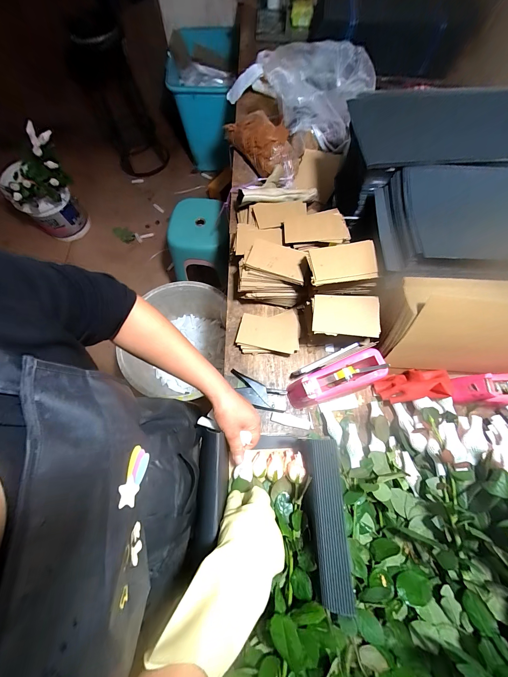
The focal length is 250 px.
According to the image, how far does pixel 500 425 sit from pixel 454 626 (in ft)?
1.218

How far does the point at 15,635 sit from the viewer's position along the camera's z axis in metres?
0.146

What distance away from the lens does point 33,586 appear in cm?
15.5

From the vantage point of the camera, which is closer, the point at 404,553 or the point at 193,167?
the point at 404,553

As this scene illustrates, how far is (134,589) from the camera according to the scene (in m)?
0.224

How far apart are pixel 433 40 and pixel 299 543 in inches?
62.37

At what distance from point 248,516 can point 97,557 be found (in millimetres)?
213

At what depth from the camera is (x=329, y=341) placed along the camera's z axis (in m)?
0.652

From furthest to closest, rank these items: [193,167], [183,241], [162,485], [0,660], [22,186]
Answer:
1. [193,167]
2. [22,186]
3. [183,241]
4. [162,485]
5. [0,660]

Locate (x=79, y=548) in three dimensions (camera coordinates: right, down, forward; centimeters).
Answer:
(-12.2, 14.7, 17.9)

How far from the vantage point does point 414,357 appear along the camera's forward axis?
1.878 feet

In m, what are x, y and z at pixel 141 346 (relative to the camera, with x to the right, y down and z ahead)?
(-0.173, 0.012, 0.393)

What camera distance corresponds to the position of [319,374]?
0.563 m

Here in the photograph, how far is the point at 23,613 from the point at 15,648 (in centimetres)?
1.5

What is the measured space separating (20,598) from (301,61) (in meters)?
1.246

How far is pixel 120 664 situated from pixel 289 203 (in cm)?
85.3

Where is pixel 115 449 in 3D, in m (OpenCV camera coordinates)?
(-0.120, 0.096, 0.220)

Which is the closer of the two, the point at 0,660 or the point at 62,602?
the point at 0,660

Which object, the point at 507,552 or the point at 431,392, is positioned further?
the point at 431,392

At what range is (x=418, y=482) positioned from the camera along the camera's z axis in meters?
0.491

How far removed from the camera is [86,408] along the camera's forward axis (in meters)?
0.217

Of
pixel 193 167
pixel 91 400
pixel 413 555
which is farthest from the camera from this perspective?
pixel 193 167

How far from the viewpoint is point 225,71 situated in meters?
1.629
